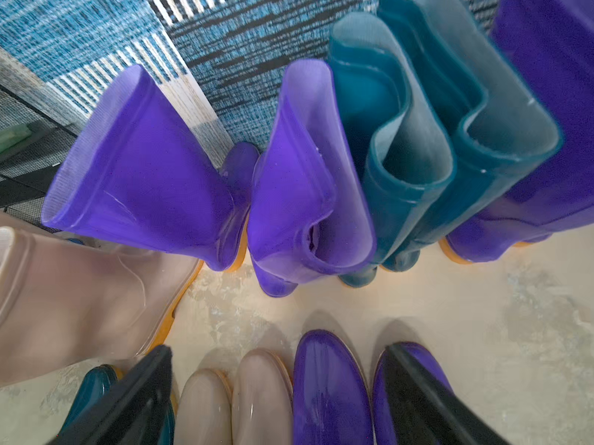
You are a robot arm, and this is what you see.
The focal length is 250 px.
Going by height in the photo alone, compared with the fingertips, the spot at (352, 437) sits lower.
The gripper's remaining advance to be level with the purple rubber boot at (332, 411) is 10.1 cm.
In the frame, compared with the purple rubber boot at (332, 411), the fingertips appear higher.
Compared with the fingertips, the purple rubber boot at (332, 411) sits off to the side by 6.1 cm to the right.
